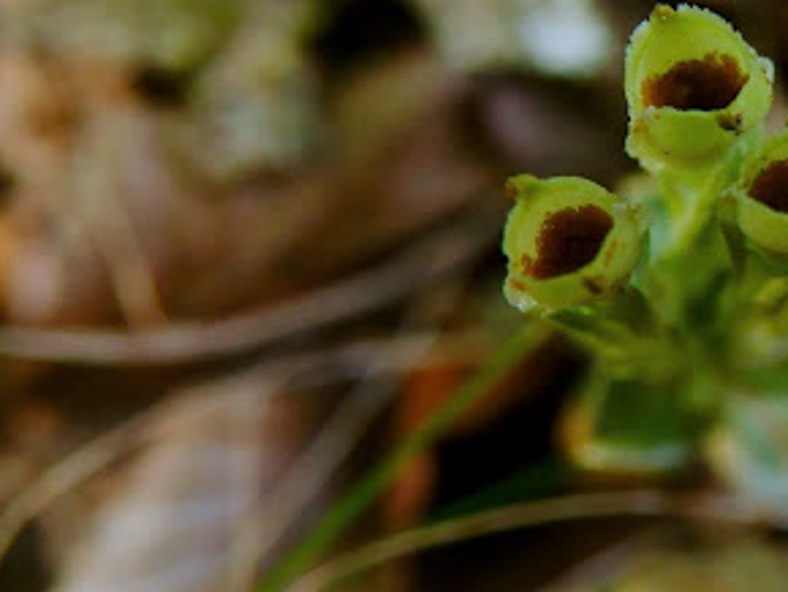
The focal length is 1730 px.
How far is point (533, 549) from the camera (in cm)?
9.9
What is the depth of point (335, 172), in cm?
10.6
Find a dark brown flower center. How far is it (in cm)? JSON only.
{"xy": [696, 85], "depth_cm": 6.8}
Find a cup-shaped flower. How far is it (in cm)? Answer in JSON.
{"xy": [691, 88], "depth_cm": 6.8}
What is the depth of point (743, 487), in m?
0.097
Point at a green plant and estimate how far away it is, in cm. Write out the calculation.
Position in the image: (707, 272)
Edge pixels: (686, 6), (724, 479)
Span in the image = sqrt((724 - 686)^2 + (479 - 6)^2) = 475 px
Actual span: about 2.0 cm
Depth = focal length * actual span / span in the image = 1730 * 2.0 / 475 = 7.3 cm
